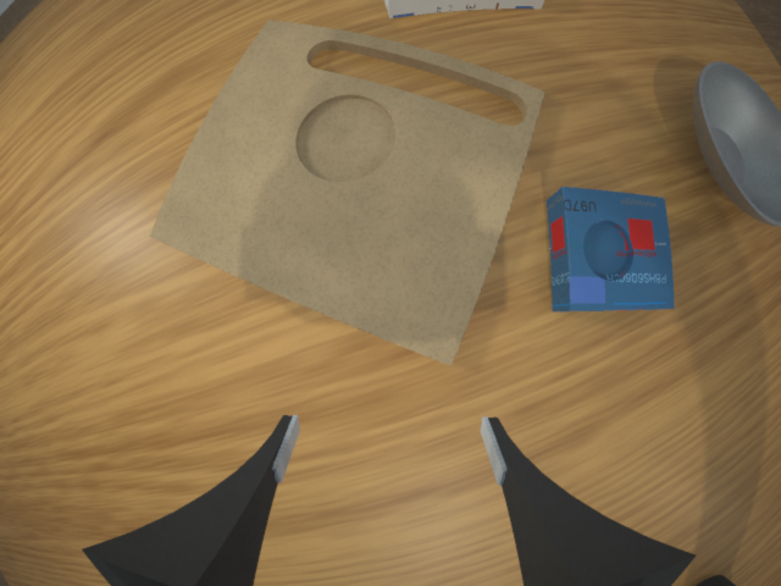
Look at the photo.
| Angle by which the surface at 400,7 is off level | 90° |
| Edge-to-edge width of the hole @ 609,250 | 3 cm |
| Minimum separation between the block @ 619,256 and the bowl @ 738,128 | 5 cm |
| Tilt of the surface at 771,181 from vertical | 46° |
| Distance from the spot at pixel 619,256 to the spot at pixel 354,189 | 14 cm |
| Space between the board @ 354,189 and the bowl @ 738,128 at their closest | 10 cm |
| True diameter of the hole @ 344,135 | 5 cm |
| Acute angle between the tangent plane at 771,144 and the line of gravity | 40° |
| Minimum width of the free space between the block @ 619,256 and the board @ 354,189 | 2 cm |
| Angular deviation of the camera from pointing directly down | 5° |
